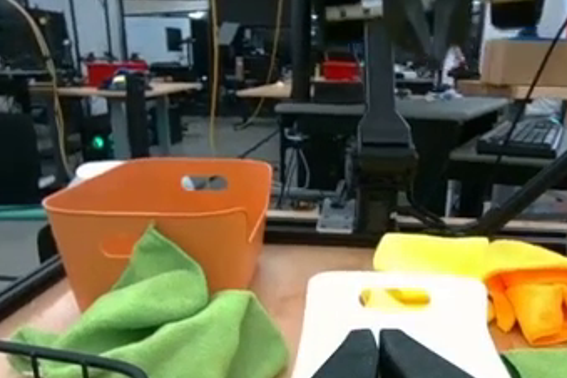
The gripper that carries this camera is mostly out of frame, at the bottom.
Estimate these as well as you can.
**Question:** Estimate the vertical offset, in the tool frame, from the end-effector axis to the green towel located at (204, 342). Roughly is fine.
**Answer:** down: 129 mm

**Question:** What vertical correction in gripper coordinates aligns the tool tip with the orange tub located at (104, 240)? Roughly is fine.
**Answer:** down: 84 mm

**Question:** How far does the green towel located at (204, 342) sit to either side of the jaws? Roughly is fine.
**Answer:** left: 99 mm

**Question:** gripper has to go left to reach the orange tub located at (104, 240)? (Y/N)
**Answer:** Y

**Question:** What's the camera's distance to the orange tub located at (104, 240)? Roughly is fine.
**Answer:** approximately 484 mm

